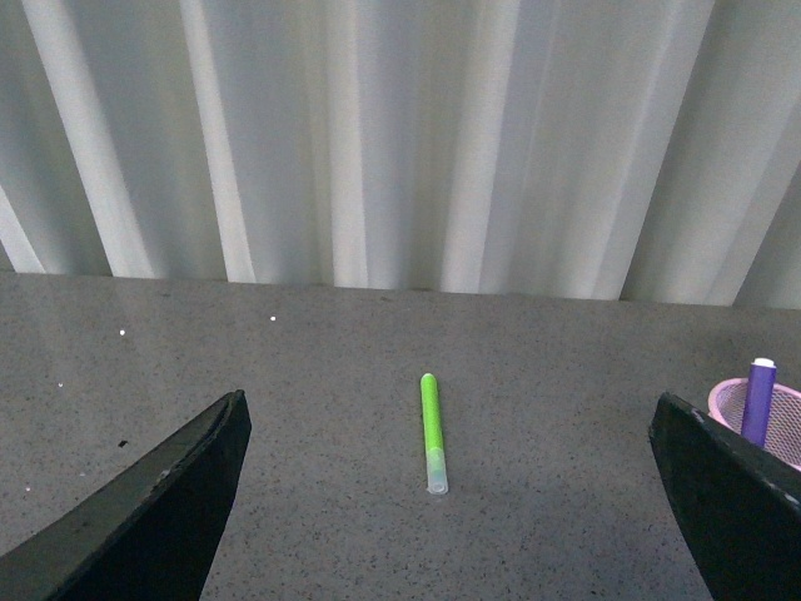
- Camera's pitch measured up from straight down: 59°
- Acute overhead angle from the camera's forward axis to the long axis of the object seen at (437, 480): 3°
